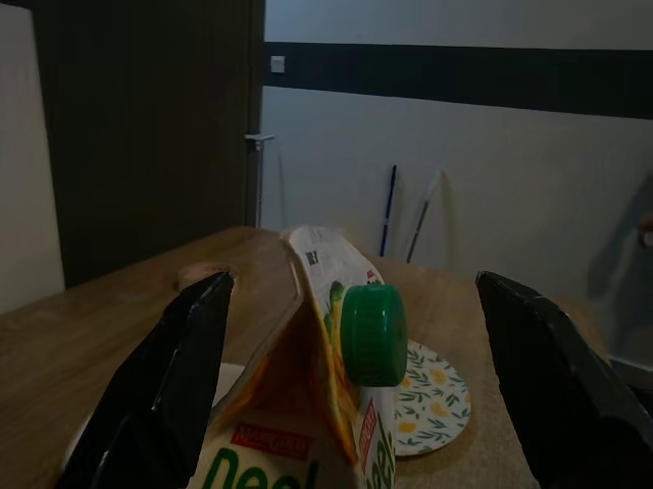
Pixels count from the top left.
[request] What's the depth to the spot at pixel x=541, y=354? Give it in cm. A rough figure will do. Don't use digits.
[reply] Eight centimetres.
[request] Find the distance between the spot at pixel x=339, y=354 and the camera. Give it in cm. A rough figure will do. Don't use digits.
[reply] Ten centimetres.
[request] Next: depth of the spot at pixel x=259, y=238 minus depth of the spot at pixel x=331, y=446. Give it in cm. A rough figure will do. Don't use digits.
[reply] Seventy-eight centimetres.
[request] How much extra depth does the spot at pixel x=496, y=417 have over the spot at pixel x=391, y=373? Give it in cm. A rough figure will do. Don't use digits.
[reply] Twenty-eight centimetres.
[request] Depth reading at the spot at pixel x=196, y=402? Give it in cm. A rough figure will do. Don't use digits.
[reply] Eight centimetres.
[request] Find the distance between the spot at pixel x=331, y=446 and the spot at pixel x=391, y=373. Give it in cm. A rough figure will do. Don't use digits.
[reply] Two centimetres.
